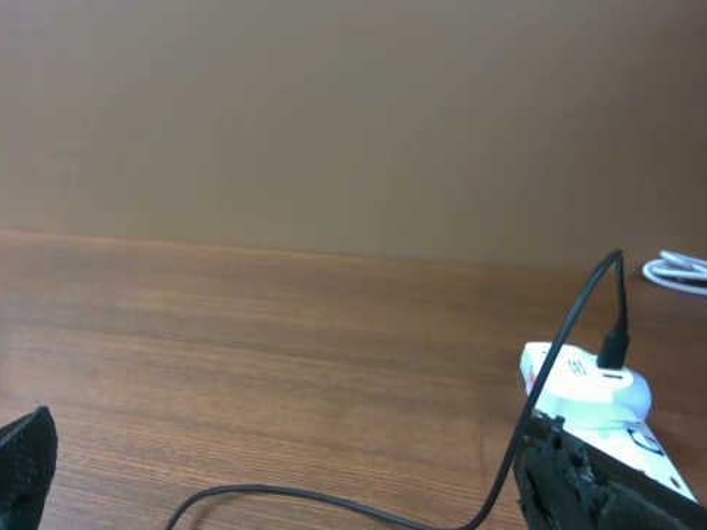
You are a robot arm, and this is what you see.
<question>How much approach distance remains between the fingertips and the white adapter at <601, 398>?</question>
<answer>17.1 cm.</answer>
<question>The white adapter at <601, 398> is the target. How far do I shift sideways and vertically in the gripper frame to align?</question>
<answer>Right: 20.2 cm; down: 13.4 cm.</answer>
